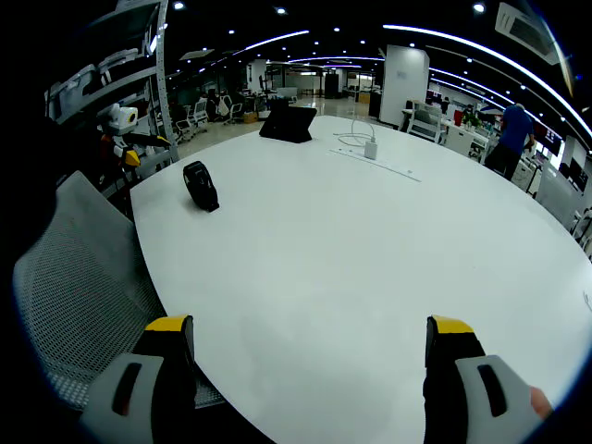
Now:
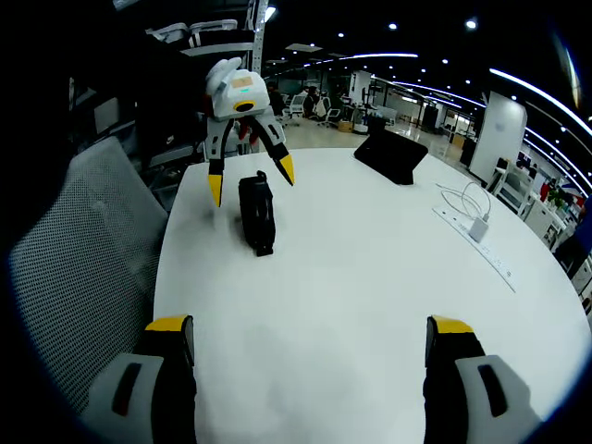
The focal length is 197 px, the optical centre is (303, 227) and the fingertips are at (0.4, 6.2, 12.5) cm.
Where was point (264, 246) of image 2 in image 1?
[212, 204]
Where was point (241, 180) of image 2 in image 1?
[184, 168]
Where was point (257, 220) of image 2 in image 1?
[203, 187]
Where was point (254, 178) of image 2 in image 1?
[194, 163]
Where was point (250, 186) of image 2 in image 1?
[191, 169]
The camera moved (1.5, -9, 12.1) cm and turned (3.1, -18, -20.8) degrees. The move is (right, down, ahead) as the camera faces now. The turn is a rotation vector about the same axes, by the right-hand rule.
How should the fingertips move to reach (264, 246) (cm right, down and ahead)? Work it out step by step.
Same point in image 1: (212, 204)
Lens distortion: too large to triangulate
Depth ≈ 27.3 cm
Right of the camera = (x - centre x) × depth / focal length = (264 - 303) × 27.3 / 197 = -5.4 cm
Down from the camera = (y - centre y) × depth / focal length = (246 - 227) × 27.3 / 197 = 2.6 cm
Offset = (right, down, depth) - fingertips = (-5.4, 2.6, 27.3) - (0.4, 6.2, 12.5) = (-5.8, -3.6, 14.8) cm
Would closing now pinch that exact spot? no
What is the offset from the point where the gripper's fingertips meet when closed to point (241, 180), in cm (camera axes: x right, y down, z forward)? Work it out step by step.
Same point in image 1: (184, 168)
Lens distortion: too large to triangulate
Depth ≈ 27.3 cm
Right of the camera ≈ -9.1 cm
Down from the camera ≈ -6.9 cm
Offset = (right, down, depth) - fingertips = (-9.1, -6.9, 27.3) - (0.4, 6.2, 12.5) = (-9.5, -13.1, 14.8) cm
Would closing now pinch that exact spot? no
